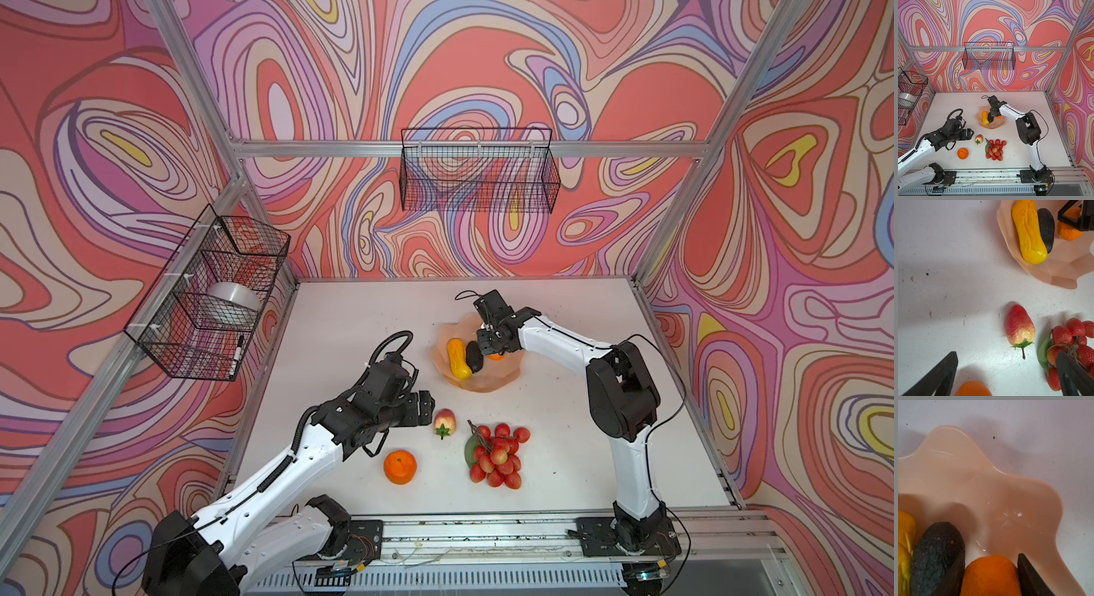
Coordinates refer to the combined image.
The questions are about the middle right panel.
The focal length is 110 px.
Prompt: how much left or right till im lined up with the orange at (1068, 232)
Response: right: 139 millimeters

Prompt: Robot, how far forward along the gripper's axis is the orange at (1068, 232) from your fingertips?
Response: 206 millimeters

